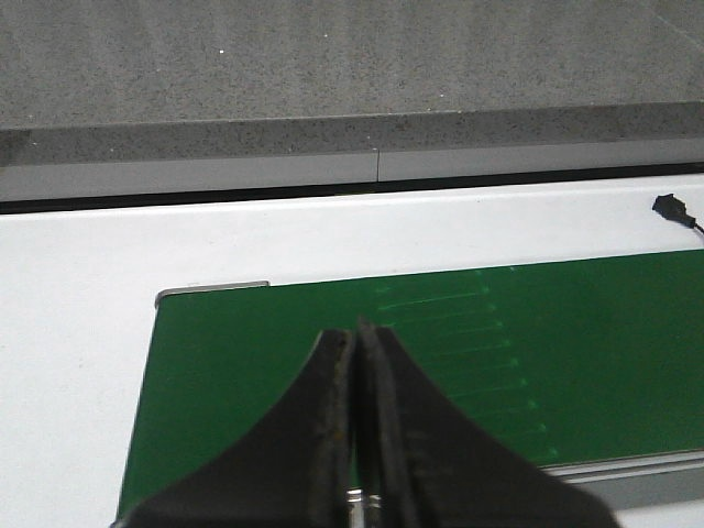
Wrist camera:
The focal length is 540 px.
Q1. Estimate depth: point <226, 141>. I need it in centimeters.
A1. That's 52.2 centimeters.

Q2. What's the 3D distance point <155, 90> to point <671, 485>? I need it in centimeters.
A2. I'd say 53.8 centimeters.

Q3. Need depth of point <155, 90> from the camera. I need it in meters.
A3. Depth: 0.546 meters.

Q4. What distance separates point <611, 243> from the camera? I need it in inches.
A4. It's roughly 20.4 inches from the lens.

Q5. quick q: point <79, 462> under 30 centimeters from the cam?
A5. no

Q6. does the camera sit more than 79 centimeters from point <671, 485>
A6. no

